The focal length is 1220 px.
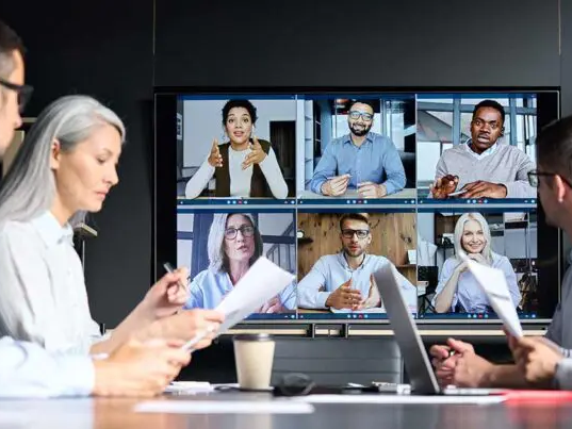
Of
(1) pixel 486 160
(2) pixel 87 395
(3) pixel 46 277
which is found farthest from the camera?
(1) pixel 486 160

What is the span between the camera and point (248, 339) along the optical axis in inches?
111

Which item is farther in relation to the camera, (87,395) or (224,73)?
(224,73)

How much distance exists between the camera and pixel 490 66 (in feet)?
19.8

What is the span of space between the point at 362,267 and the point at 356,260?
0.16 ft

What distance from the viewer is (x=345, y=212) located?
5.91 meters

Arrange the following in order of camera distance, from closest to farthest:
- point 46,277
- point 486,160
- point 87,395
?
point 87,395, point 46,277, point 486,160

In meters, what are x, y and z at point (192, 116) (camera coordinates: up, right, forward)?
(0.48, -0.46, 5.98)

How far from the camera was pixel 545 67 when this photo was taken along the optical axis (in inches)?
237

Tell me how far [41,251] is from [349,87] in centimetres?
340

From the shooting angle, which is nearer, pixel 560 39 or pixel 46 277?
pixel 46 277

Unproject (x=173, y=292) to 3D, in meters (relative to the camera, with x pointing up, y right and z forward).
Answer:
(-0.19, -0.27, 2.98)

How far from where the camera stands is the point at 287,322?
586 centimetres

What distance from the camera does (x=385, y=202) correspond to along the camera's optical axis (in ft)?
19.3

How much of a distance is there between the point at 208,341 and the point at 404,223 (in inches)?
124

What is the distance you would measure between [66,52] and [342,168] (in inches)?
59.4

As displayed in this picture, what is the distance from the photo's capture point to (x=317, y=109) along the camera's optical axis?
597 centimetres

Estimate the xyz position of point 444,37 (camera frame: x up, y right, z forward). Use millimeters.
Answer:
(881, 791, 6063)

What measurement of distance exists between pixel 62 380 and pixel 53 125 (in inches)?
38.6

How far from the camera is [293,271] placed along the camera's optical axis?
5.90 metres

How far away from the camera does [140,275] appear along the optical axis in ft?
19.8

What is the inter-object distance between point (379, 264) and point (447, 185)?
1.67 ft

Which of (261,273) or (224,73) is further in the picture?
(224,73)
